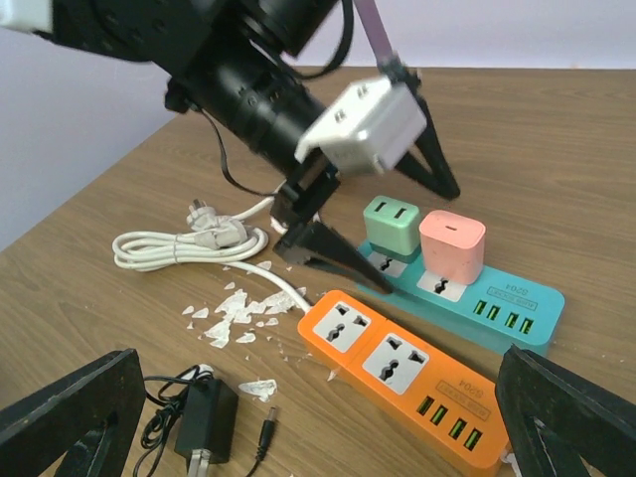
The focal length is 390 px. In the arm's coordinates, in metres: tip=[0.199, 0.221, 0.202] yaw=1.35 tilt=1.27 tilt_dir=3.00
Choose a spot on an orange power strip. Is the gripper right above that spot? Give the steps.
Orange power strip: pixel (433, 395)
Where the gripper would land: below the picture
Offset right in the picture ≈ 0.030 m
Offset up in the picture ≈ 0.060 m
Picture right, in the arm's axes = (cos(yaw), sin(yaw)) = (cos(1.35), sin(1.35)) = (0.219, 0.976)
Picture up, in the arm's axes = (-sin(yaw), cos(yaw)) = (-0.976, 0.219)
Move = offset right · picture right + offset up · picture up = 0.030 · (0.219, 0.976) + 0.060 · (-0.976, 0.219) = (-0.052, 0.042) m
Target = tip + move = (0.199, 0.221) + (-0.052, 0.042) = (0.147, 0.263) m
Length of the move = √((-0.052)² + 0.042²) = 0.067 m
Lined up (within 0.02 m)? 0.067 ≥ 0.02, so no
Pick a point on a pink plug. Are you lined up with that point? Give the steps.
Pink plug: pixel (453, 238)
Where the gripper would land: below the picture
Offset right in the picture ≈ 0.065 m
Offset up in the picture ≈ 0.146 m
Picture right, in the arm's axes = (cos(yaw), sin(yaw)) = (cos(1.35), sin(1.35)) = (0.219, 0.976)
Picture up, in the arm's axes = (-sin(yaw), cos(yaw)) = (-0.976, 0.219)
Move = offset right · picture right + offset up · picture up = 0.065 · (0.219, 0.976) + 0.146 · (-0.976, 0.219) = (-0.128, 0.095) m
Target = tip + move = (0.199, 0.221) + (-0.128, 0.095) = (0.071, 0.316) m
Length of the move = √((-0.128)² + 0.095²) = 0.159 m
Lined up (within 0.02 m)? 0.159 ≥ 0.02, so no
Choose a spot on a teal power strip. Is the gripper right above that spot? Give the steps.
Teal power strip: pixel (502, 310)
Where the gripper would land: below the picture
Offset right in the picture ≈ 0.087 m
Offset up in the picture ≈ 0.113 m
Picture right, in the arm's axes = (cos(yaw), sin(yaw)) = (cos(1.35), sin(1.35)) = (0.219, 0.976)
Picture up, in the arm's axes = (-sin(yaw), cos(yaw)) = (-0.976, 0.219)
Move = offset right · picture right + offset up · picture up = 0.087 · (0.219, 0.976) + 0.113 · (-0.976, 0.219) = (-0.091, 0.110) m
Target = tip + move = (0.199, 0.221) + (-0.091, 0.110) = (0.108, 0.331) m
Length of the move = √((-0.091)² + 0.110²) = 0.143 m
Lined up (within 0.02 m)? 0.143 ≥ 0.02, so no
